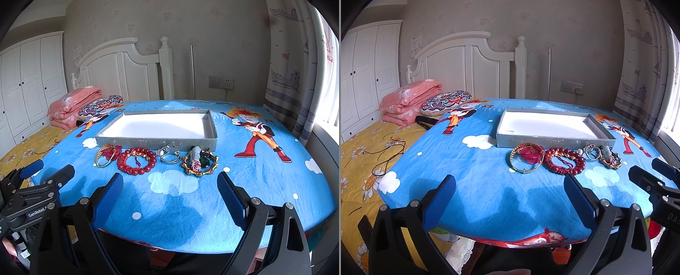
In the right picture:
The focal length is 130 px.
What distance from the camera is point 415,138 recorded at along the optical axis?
63.8 centimetres

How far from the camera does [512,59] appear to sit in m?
0.823

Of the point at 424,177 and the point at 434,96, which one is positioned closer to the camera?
the point at 424,177

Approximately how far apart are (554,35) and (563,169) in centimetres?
96.2

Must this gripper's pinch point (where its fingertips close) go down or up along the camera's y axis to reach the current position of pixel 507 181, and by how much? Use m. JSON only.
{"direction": "down", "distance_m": 0.033}

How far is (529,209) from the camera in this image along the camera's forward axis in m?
0.158

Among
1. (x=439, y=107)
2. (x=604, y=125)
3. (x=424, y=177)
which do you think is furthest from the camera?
(x=439, y=107)

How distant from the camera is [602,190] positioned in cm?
16.9

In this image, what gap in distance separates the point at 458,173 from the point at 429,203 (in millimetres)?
155

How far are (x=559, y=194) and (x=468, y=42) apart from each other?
1197 mm

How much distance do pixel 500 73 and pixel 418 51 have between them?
1.265 metres

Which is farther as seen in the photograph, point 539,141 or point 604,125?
point 604,125

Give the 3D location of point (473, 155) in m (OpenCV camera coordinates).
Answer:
(-0.074, 0.033, 0.257)

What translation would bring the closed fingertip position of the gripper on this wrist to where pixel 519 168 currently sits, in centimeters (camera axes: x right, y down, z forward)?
(1.6, 1.7, 9.7)

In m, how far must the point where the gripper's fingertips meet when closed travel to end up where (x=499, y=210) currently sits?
0.068

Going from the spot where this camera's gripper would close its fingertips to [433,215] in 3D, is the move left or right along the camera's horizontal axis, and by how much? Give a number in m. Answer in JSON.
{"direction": "left", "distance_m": 0.049}

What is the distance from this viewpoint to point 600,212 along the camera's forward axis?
2.23 inches

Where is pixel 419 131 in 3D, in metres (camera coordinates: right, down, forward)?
(-0.605, -0.049, 0.718)

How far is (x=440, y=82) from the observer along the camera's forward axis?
43.70 inches

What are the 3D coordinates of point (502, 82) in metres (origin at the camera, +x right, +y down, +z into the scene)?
(-0.057, -0.441, 0.945)

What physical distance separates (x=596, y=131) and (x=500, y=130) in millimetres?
294

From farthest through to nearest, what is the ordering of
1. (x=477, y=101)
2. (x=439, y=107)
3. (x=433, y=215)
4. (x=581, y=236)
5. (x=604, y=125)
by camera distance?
1. (x=439, y=107)
2. (x=477, y=101)
3. (x=604, y=125)
4. (x=581, y=236)
5. (x=433, y=215)

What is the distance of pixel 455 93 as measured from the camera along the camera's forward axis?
0.831m

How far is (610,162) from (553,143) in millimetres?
138

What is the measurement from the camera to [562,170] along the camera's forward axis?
213 millimetres

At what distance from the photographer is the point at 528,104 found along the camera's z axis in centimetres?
55.4

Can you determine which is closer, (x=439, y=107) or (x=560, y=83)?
(x=439, y=107)
